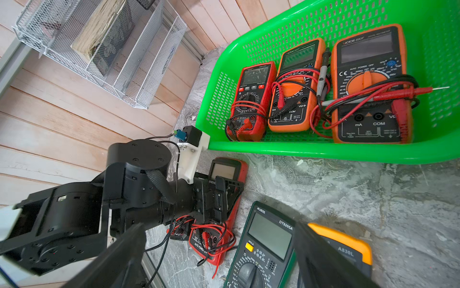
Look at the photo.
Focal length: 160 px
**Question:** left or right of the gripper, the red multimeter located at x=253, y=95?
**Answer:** Right.

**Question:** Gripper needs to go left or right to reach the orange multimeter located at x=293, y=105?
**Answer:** Right.

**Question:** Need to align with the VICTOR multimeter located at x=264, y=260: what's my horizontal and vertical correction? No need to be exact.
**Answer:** Right 64 mm, down 166 mm.

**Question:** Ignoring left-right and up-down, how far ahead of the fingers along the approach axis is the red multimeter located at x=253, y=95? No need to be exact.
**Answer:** Approx. 285 mm.

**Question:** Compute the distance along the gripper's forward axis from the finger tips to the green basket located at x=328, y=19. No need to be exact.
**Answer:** Approx. 285 mm.

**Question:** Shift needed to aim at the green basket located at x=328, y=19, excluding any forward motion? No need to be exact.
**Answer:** Right 189 mm, up 142 mm.

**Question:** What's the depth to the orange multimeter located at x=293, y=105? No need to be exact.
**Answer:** Approx. 278 mm.

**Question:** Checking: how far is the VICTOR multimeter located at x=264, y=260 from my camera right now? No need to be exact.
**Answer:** Approx. 239 mm.

